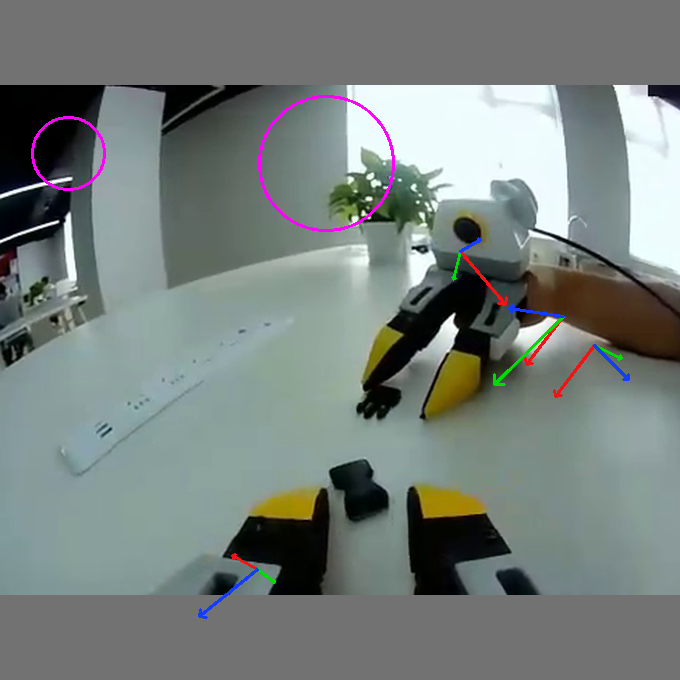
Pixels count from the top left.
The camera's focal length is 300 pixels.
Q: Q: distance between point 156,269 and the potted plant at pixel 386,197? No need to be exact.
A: about 7 feet
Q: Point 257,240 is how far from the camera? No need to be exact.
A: about 8 feet
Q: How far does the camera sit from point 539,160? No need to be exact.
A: about 5 feet
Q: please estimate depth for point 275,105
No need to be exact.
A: about 7 feet
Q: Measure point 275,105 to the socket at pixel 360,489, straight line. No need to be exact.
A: about 10 feet
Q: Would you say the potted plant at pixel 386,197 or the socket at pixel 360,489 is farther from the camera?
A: the potted plant
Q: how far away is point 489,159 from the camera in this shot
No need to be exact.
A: about 6 feet
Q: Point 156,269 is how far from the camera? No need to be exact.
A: about 7 feet
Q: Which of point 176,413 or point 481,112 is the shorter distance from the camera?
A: point 176,413
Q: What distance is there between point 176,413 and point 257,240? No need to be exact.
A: about 9 feet
